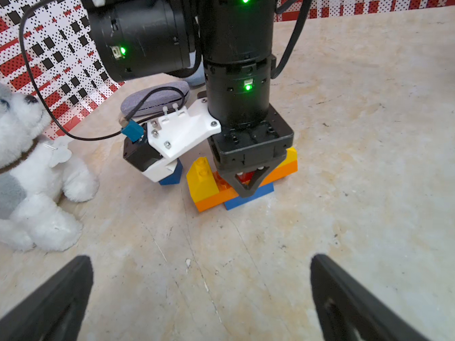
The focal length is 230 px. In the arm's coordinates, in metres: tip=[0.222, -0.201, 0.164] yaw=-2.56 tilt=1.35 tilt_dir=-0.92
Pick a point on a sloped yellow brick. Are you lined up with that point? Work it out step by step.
Sloped yellow brick: at (201, 178)
Where the gripper would land if lowered straight down: below the picture
Offset right in the picture ≈ -0.026 m
Offset up in the picture ≈ 0.127 m
Picture right, in the arm's axes = (cos(yaw), sin(yaw)) = (cos(-2.56), sin(-2.56)) = (-0.836, -0.549)
Picture up, in the arm's axes = (-sin(yaw), cos(yaw)) = (0.549, -0.836)
Move = offset right * picture right + offset up * picture up = -0.026 * (-0.836, -0.549) + 0.127 * (0.549, -0.836) = (0.091, -0.092) m
New position = tip + move = (0.222, -0.201) + (0.091, -0.092) = (0.313, -0.293) m
Length of the move = sqrt(0.091^2 + (-0.092)^2) = 0.129 m
Lined up (within 0.02 m)? 0.129 >= 0.02, so no
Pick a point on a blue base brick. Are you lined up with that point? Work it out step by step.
Blue base brick: at (258, 194)
Where the gripper would land if lowered straight down: below the picture
Offset right in the picture ≈ 0.031 m
Offset up in the picture ≈ 0.133 m
Picture right, in the arm's axes = (cos(yaw), sin(yaw)) = (cos(-2.56), sin(-2.56)) = (-0.836, -0.549)
Picture up, in the arm's axes = (-sin(yaw), cos(yaw)) = (0.549, -0.836)
Move = offset right * picture right + offset up * picture up = 0.031 * (-0.836, -0.549) + 0.133 * (0.549, -0.836) = (0.047, -0.128) m
New position = tip + move = (0.222, -0.201) + (0.047, -0.128) = (0.269, -0.329) m
Length of the move = sqrt(0.047^2 + (-0.128)^2) = 0.136 m
Lined up (within 0.02 m)? 0.136 >= 0.02, so no
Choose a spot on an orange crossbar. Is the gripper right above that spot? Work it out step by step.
Orange crossbar: at (212, 200)
Where the gripper would land if lowered straight down: below the picture
Offset right in the picture ≈ -0.022 m
Offset up in the picture ≈ 0.120 m
Picture right, in the arm's axes = (cos(yaw), sin(yaw)) = (cos(-2.56), sin(-2.56)) = (-0.836, -0.549)
Picture up, in the arm's axes = (-sin(yaw), cos(yaw)) = (0.549, -0.836)
Move = offset right * picture right + offset up * picture up = -0.022 * (-0.836, -0.549) + 0.120 * (0.549, -0.836) = (0.084, -0.088) m
New position = tip + move = (0.222, -0.201) + (0.084, -0.088) = (0.306, -0.289) m
Length of the move = sqrt(0.084^2 + (-0.088)^2) = 0.122 m
Lined up (within 0.02 m)? 0.122 >= 0.02, so no
